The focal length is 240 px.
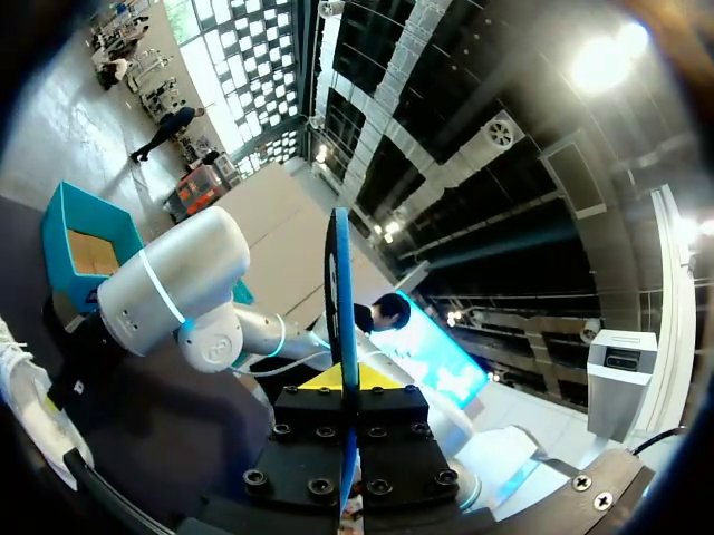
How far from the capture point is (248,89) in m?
4.587

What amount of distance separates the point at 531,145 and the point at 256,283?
4408 millimetres

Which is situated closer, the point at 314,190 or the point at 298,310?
the point at 298,310

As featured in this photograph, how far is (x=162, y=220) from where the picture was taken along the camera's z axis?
2661 mm

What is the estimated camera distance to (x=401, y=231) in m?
7.150

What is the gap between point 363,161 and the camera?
6.125 m

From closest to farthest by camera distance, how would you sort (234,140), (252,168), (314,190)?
(234,140)
(252,168)
(314,190)

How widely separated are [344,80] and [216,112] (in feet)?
11.518

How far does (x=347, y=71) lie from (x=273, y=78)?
2488 mm

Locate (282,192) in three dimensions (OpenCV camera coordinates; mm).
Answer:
(-772, -862, 2335)

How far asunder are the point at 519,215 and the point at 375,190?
172.02 inches

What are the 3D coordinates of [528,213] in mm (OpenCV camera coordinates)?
(3281, -1132, 3496)

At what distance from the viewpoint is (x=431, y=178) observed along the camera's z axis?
4631 millimetres

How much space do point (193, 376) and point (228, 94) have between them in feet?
22.840

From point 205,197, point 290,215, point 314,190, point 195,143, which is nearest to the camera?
point 290,215

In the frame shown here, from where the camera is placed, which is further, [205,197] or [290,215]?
[205,197]

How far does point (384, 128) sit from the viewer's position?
15.068ft

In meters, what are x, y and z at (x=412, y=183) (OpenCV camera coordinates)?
(1.438, -2.265, 5.539)

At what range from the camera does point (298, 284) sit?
2.142m

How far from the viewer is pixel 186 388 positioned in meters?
0.518

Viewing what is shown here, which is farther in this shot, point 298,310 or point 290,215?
point 290,215

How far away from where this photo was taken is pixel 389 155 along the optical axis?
5.431 metres

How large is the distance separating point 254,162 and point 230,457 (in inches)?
327.83
